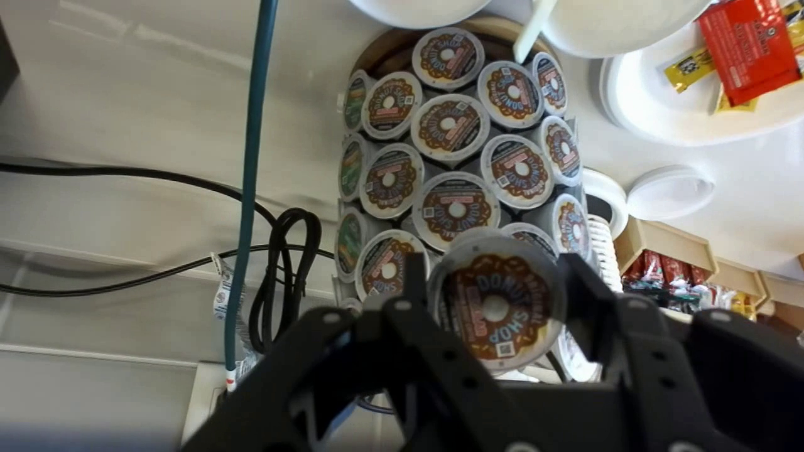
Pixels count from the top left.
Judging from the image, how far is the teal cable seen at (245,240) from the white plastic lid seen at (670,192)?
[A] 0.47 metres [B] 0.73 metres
[A]

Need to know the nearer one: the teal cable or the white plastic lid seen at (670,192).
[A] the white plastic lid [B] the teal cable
[B]

